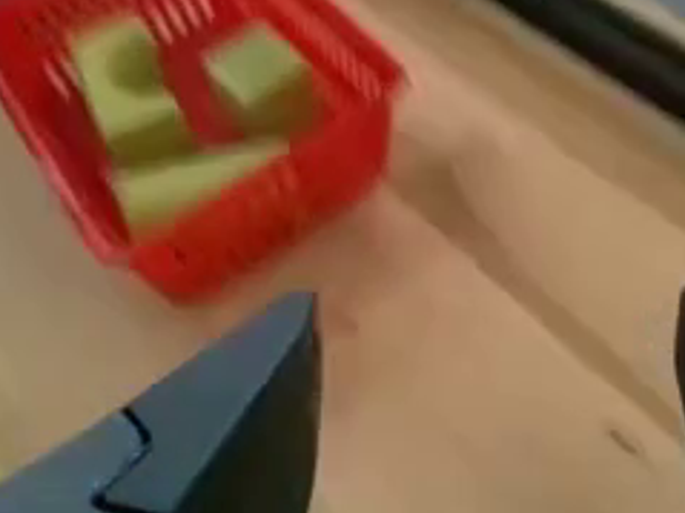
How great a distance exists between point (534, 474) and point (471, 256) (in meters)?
0.082

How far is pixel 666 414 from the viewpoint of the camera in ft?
0.938

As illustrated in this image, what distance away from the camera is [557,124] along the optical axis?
357mm

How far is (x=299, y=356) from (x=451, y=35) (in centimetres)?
32.6

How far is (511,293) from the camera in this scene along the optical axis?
0.320 meters

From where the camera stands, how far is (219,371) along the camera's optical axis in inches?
3.36

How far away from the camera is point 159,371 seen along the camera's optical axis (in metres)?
0.329

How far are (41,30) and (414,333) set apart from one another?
20.3 cm

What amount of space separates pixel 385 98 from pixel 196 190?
73 millimetres

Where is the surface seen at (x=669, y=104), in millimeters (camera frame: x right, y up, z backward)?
(127, 58, -347)

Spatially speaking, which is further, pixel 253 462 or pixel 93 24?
pixel 93 24

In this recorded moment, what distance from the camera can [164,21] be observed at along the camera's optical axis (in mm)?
413

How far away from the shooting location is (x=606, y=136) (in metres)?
0.350

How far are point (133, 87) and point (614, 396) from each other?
0.222 metres

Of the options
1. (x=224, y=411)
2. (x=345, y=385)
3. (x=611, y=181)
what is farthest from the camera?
(x=611, y=181)

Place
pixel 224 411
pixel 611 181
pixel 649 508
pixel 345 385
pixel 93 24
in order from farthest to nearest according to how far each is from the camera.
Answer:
pixel 93 24, pixel 611 181, pixel 345 385, pixel 649 508, pixel 224 411

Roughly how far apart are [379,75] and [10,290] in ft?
0.527

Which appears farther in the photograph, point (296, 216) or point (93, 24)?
point (93, 24)

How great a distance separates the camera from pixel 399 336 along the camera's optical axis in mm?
319

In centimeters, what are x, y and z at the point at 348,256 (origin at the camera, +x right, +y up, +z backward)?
(0.3, 0.0, -34.1)

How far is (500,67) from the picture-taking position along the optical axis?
1.248 ft

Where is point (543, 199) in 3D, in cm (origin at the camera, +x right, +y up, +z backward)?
(7.5, 2.1, -33.9)
